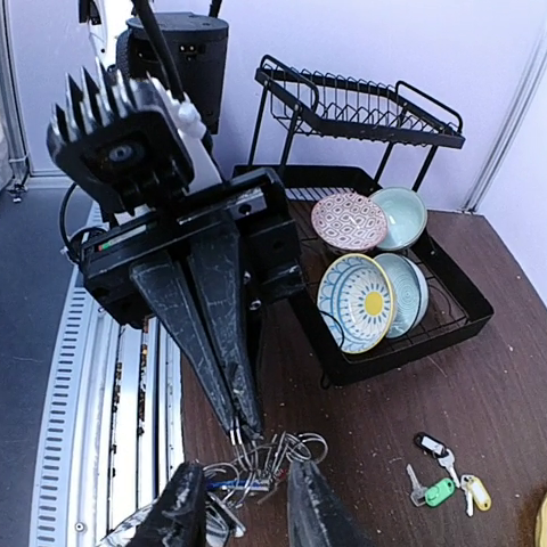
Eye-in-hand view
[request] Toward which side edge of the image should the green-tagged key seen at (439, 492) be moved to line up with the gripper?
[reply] left
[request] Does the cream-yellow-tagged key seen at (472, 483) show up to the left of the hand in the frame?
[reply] no
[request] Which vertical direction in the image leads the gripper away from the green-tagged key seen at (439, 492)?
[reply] up
